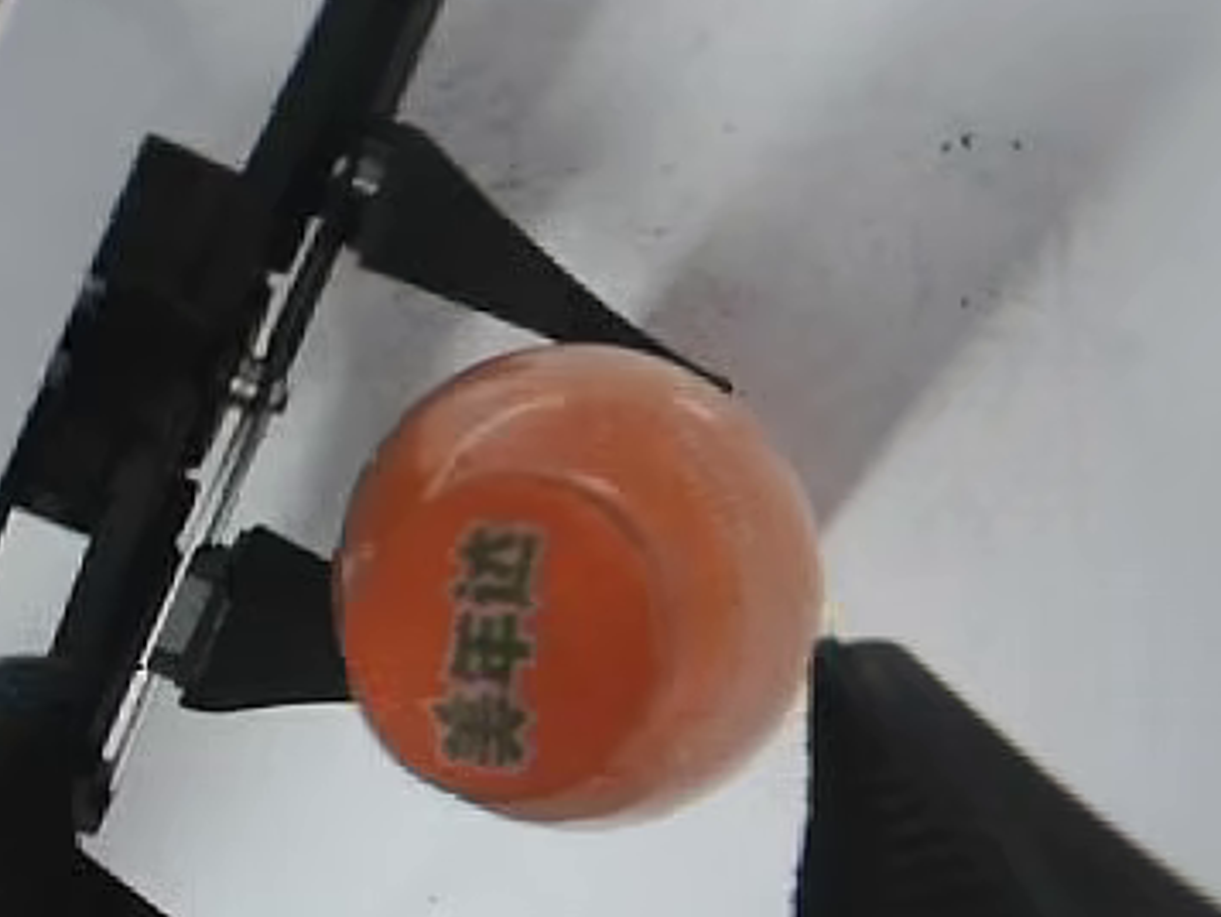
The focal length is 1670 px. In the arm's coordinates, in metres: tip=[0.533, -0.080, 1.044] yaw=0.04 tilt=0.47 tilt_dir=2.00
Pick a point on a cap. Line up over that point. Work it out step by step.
Cap: at (555, 593)
Spot straight below the gripper: (509, 705)
Offset right in the image: about 0.004 m
Offset up in the image: about 0.011 m
Image right, in the arm's axes = (cos(yaw), sin(yaw)) = (cos(0.04), sin(0.04)) = (0.999, 0.040)
Image up, in the arm's axes = (-sin(yaw), cos(yaw)) = (-0.040, 0.999)
Move = offset right * image right + offset up * image up = 0.004 * (0.999, 0.040) + 0.011 * (-0.040, 0.999) = (0.004, 0.011) m
New position = tip + move = (0.533, -0.080) + (0.004, 0.011) = (0.537, -0.069) m
Distance to move = sqrt(0.004^2 + 0.011^2) = 0.012 m
Lined up to begin with (within 0.02 m)? 0.012 < 0.02, so yes
